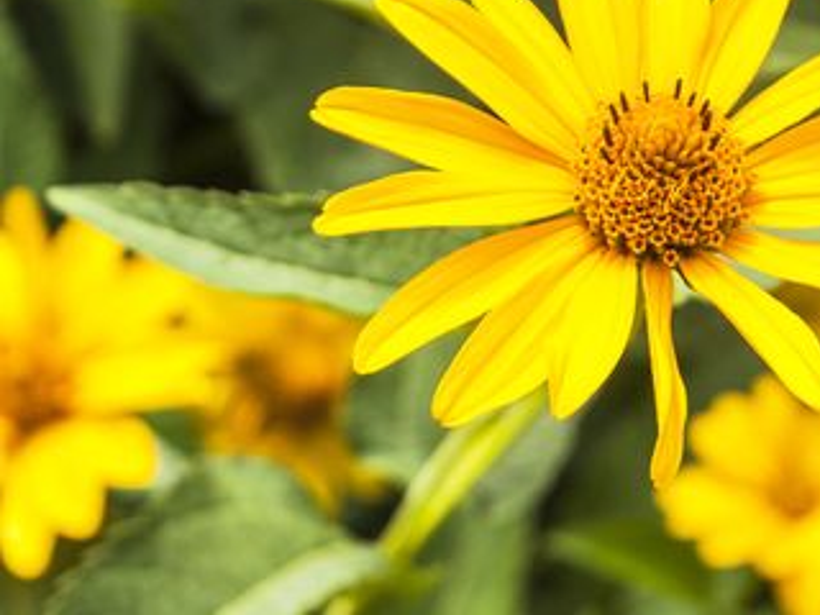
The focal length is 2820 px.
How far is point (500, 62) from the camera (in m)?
0.257
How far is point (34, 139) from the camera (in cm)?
35.9
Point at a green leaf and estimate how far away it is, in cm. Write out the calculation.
Location: (260, 244)
Edges: (49, 198), (470, 239)
Span in the image = sqrt((470 - 49)^2 + (239 - 198)^2) = 423 px
Physical span: about 4.3 cm
Depth = focal length * physical span / span in the image = 2820 * 4.3 / 423 = 28.7 cm
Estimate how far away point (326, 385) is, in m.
0.383
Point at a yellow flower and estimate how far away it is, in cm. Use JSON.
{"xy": [641, 170], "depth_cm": 26.6}
